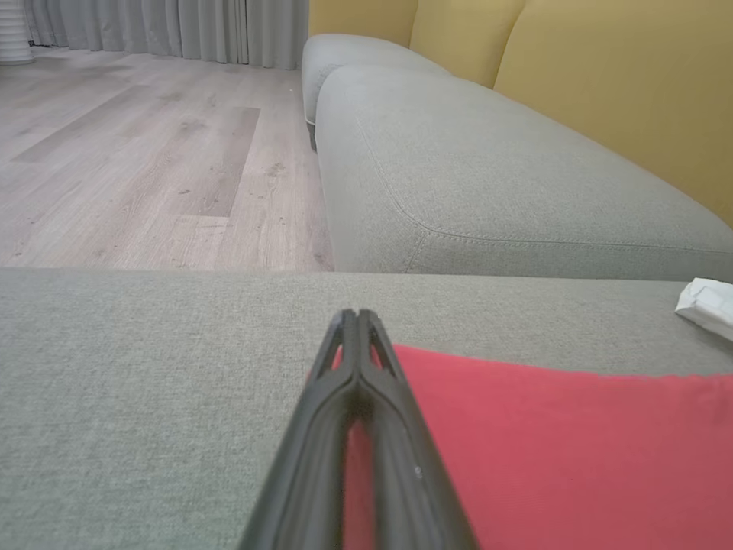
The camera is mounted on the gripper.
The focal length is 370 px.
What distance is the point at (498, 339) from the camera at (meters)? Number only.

0.219

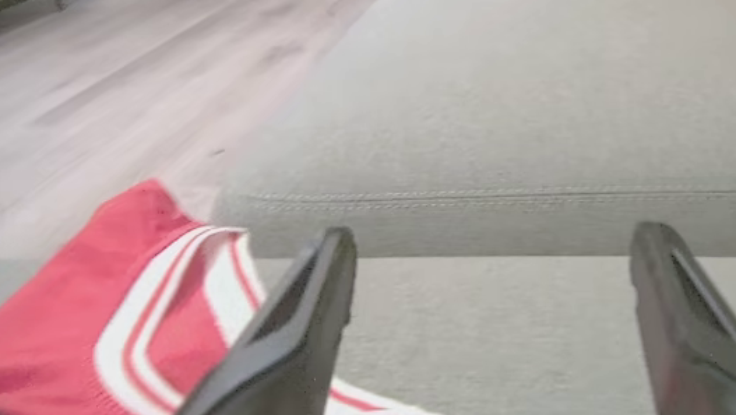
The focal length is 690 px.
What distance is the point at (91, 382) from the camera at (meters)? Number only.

0.254

